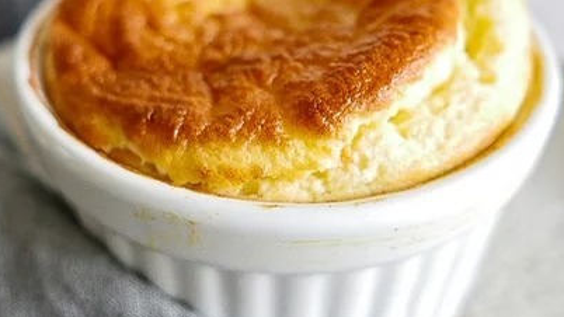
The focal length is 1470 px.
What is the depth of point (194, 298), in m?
0.247
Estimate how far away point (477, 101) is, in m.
0.236
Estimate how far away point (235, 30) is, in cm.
25.5
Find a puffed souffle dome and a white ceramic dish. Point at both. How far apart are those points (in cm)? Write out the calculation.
Puffed souffle dome: pixel (288, 54), depth ≈ 24.4 cm
White ceramic dish: pixel (291, 250), depth ≈ 22.9 cm
Offset in the image plane ≈ 3.1 cm
Depth offset = 24.4 - 22.9 = 1.5 cm
Straight-line distance = sqrt(offset in the image plane^2 + depth offset^2) = sqrt(3.1^2 + 1.5^2) = 3.4 cm
